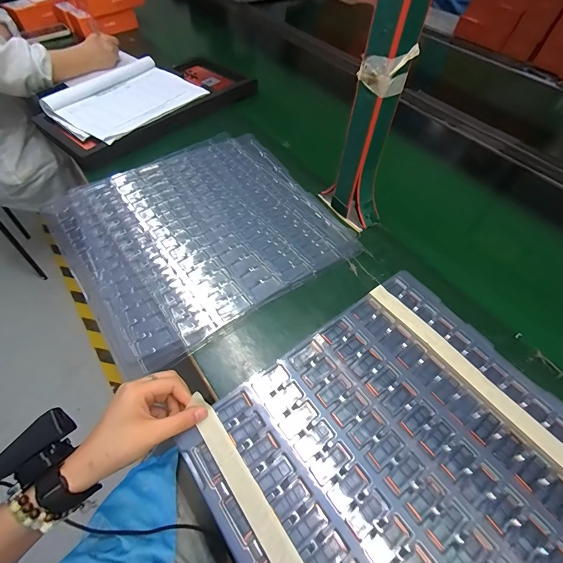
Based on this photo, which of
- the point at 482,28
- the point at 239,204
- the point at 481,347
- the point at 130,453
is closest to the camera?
the point at 130,453

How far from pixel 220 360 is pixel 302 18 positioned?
1699 mm

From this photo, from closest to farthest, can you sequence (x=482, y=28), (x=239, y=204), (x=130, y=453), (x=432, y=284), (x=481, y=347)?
(x=130, y=453), (x=481, y=347), (x=432, y=284), (x=239, y=204), (x=482, y=28)

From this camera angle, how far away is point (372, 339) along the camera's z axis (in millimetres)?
427

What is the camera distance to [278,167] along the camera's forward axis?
0.64 metres

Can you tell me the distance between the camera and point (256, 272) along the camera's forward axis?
485 millimetres

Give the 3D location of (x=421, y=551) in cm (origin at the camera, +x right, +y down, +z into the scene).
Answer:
(13.5, 26.2, 30.6)

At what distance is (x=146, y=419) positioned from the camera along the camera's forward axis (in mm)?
325

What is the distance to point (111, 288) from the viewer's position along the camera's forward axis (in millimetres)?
469

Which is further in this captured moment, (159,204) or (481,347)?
(159,204)

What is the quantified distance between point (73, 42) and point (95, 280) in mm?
1034

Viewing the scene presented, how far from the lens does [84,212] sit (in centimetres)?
55.5

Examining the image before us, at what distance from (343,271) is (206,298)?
0.21 meters

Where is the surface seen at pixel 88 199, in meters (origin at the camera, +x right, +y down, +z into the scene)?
(-0.346, -0.146, 0.566)

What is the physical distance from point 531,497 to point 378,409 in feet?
0.56

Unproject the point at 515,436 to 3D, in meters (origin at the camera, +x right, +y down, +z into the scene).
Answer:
(0.269, 0.178, 0.363)

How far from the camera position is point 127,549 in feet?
1.48

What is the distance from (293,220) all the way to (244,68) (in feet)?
4.80

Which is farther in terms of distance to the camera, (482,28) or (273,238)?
(482,28)

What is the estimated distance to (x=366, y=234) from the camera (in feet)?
1.80

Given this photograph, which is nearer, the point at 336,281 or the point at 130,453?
the point at 130,453

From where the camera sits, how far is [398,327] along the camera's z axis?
437 millimetres

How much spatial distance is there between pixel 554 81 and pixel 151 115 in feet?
4.02
